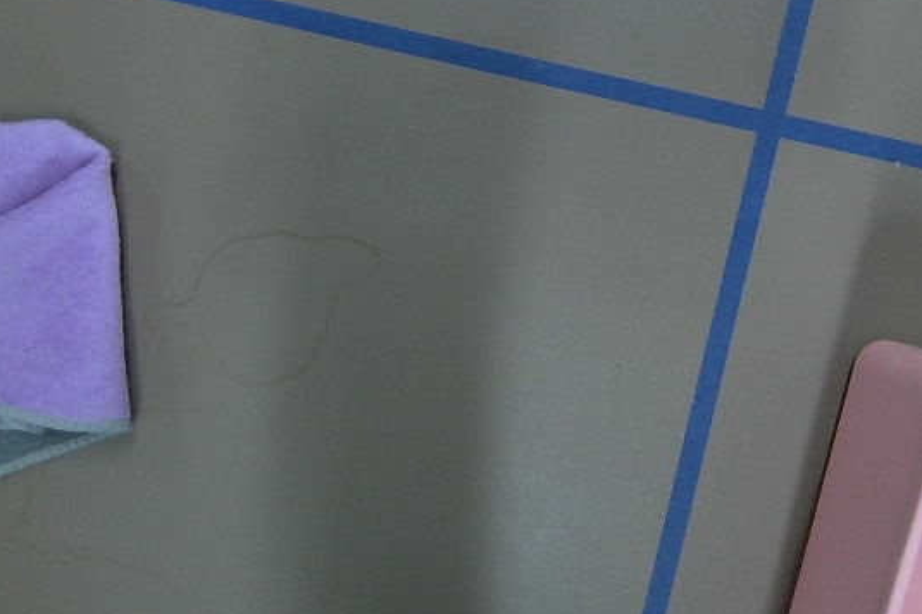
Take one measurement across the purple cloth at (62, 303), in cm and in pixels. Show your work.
True size ≈ 14.4 cm
Edges: (62, 123), (62, 451)
Size in the image = 451 - 123 = 328 px
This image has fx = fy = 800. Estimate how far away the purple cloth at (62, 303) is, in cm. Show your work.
Depth = focal length × true size / size in the image = 800 × 14.4 / 328 = 35.1 cm
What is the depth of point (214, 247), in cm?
35.2
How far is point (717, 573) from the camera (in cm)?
35.2
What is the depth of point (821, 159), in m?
0.344
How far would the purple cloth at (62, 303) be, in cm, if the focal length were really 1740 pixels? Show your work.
Depth = focal length × true size / size in the image = 1740 × 14.4 / 328 = 76.4 cm
